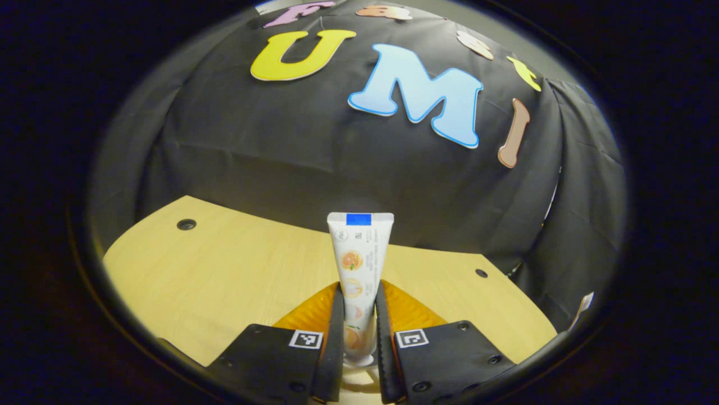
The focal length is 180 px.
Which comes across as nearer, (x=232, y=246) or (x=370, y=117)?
(x=232, y=246)

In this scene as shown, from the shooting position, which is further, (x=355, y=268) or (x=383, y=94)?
(x=383, y=94)

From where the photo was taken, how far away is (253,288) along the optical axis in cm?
22.9

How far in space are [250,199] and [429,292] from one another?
21.19 inches

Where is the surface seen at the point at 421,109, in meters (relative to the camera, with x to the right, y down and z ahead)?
(0.164, -0.292, 0.388)

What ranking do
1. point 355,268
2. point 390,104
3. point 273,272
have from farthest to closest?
point 390,104, point 273,272, point 355,268

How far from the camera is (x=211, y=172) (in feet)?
1.316

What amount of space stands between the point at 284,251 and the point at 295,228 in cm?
12.6

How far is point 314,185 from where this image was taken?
17.97 inches

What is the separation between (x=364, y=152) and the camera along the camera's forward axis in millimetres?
439

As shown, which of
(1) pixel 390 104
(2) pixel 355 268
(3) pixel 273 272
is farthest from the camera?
(1) pixel 390 104

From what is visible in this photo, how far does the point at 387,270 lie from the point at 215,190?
557 millimetres

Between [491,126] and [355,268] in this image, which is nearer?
[355,268]

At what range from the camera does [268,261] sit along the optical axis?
311mm

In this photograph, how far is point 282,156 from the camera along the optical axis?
1.374 ft

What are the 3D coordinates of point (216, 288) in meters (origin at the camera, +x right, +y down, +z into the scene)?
(-0.226, 0.146, 0.190)

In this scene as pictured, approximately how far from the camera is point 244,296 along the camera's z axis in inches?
8.10

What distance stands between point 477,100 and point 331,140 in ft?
1.569

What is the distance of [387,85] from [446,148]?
10.12 inches

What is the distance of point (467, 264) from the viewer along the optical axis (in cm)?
51.7

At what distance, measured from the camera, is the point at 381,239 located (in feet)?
0.305

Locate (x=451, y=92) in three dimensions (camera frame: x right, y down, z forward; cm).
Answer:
(26.3, -36.9, 35.9)

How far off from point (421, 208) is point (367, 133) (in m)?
0.287
